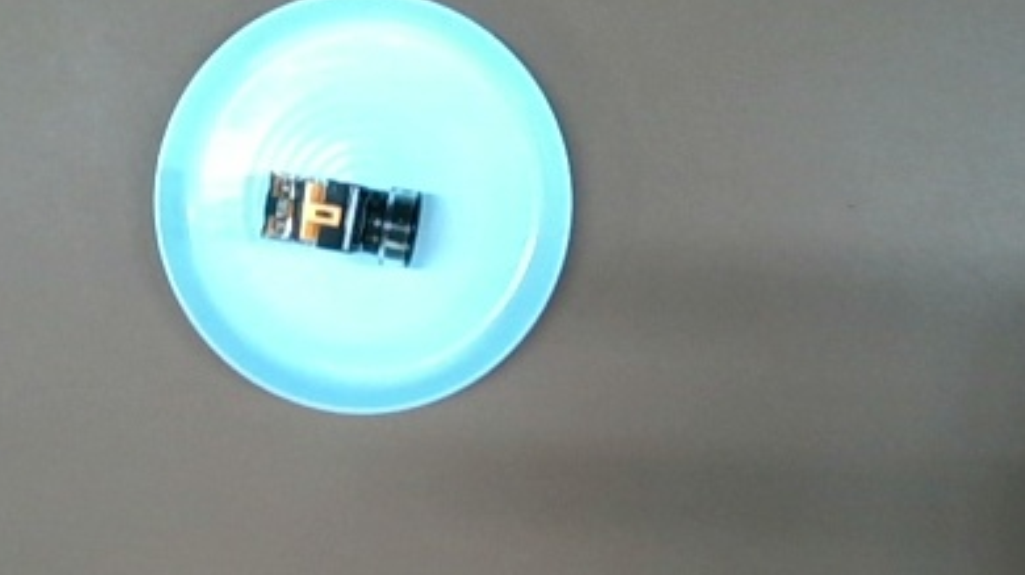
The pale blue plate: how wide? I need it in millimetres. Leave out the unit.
186
